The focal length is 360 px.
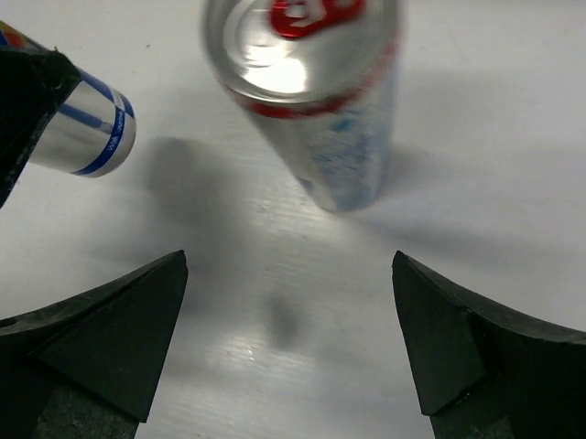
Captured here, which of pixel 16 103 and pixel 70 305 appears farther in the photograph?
pixel 16 103

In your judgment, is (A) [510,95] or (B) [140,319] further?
(A) [510,95]

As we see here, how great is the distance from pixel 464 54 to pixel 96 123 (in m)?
0.21

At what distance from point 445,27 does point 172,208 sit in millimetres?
205

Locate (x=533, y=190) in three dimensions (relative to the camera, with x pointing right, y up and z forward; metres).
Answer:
(0.125, 0.015, 0.192)

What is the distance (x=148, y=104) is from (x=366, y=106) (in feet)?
0.67

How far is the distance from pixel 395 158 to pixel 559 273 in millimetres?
104

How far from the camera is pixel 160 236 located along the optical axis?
0.766 feet

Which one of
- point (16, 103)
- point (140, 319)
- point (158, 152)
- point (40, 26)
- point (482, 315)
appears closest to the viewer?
point (482, 315)

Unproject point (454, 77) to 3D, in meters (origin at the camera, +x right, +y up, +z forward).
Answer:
(0.091, 0.083, 0.211)

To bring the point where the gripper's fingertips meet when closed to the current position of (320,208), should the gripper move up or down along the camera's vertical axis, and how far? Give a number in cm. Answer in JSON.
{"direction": "up", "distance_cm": 2.4}

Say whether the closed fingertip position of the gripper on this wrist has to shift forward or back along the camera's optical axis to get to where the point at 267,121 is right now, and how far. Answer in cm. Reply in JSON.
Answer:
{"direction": "back", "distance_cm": 5.4}

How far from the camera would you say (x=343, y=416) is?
0.630 ft

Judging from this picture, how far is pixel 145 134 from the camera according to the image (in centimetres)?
25.0

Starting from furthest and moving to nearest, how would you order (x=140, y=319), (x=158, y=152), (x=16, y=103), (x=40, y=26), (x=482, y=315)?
(x=40, y=26), (x=158, y=152), (x=16, y=103), (x=140, y=319), (x=482, y=315)

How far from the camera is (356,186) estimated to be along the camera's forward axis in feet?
0.53

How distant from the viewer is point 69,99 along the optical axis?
15.6 cm

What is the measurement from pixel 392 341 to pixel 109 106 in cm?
18.9

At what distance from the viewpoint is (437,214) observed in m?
0.20

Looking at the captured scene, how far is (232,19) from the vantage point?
91 millimetres

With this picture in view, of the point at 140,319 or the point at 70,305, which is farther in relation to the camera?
the point at 140,319

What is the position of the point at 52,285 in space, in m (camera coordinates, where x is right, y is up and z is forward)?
(-0.171, -0.047, 0.245)

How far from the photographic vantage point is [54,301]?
242mm

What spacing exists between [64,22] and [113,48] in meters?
0.06

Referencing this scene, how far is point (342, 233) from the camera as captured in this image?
0.686 ft

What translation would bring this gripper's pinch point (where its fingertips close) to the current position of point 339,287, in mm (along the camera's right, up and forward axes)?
(27, -21, 55)

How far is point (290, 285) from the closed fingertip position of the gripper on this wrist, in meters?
0.06
